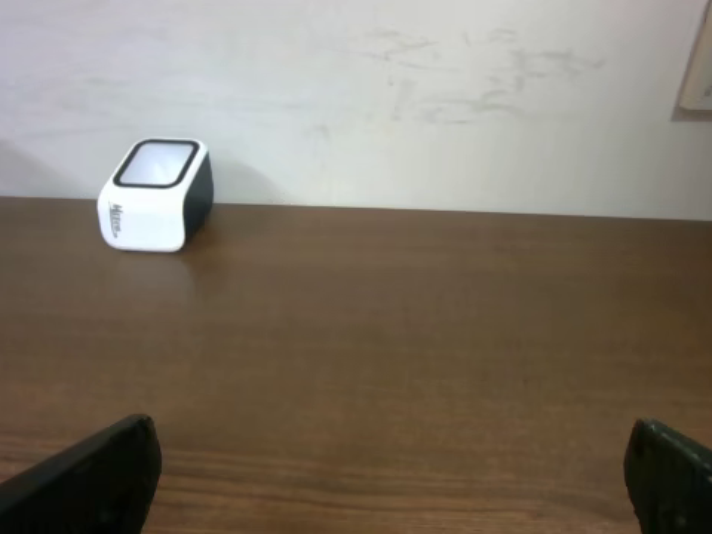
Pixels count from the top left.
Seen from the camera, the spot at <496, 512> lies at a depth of 25.9 centimeters.
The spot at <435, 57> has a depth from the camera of 53.6 centimeters.
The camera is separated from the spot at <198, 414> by 32.5 centimeters.
